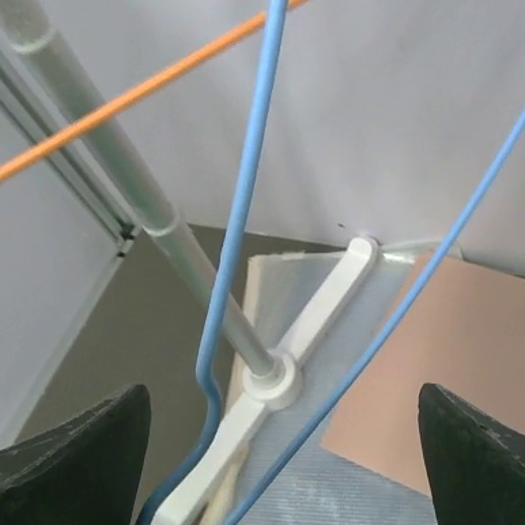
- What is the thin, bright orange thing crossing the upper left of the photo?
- An orange cord or cable
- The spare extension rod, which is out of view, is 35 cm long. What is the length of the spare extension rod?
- 35 cm
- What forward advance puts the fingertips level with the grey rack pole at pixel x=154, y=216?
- About 0.175 m along the axis.
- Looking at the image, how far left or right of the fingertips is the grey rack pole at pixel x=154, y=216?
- Just about 0.081 m to the left.
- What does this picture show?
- Between two dark gripper fingers, a grey pole stands on a white base bar, with blue and orange cords crossing in front and a flat tan sheet to the right.
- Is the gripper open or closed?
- Open
